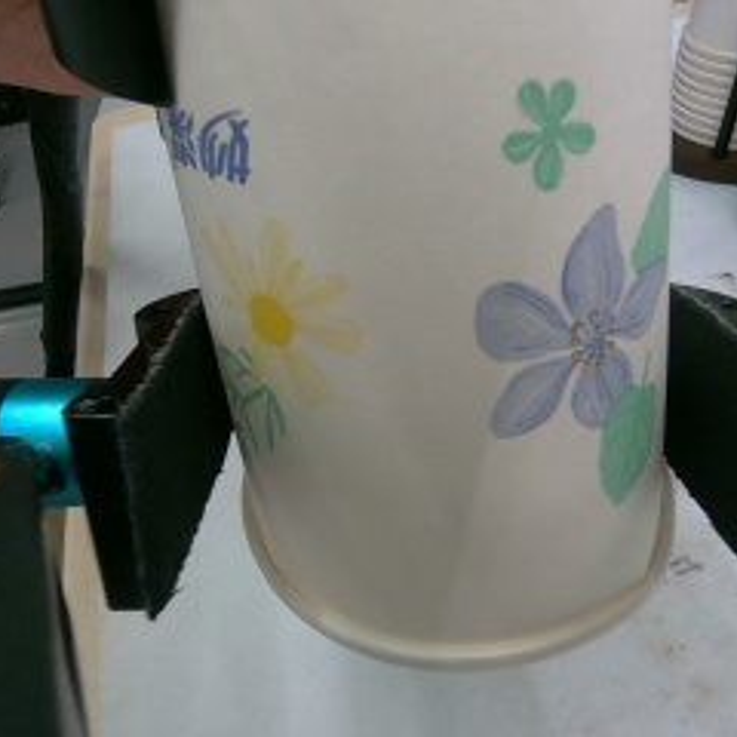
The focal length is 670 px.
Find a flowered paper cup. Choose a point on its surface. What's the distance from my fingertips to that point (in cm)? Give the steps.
Where the fingertips would meet: pixel (439, 406), depth ≈ 11.2 cm
Flowered paper cup: pixel (416, 142), depth ≈ 6.6 cm
Ahead = object depth - fingertip depth = 6.6 - 11.2 = -4.6 cm
Right of the fingertips ≈ -0.6 cm
Down from the fingertips ≈ -2.9 cm
Straight-line distance = √(ahead² + right² + down²) = √((-4.6)² + (-0.6)² + (-2.9)²) = 5.5 cm
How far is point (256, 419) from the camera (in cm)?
9.0
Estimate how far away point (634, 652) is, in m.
0.171
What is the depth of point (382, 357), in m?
0.076
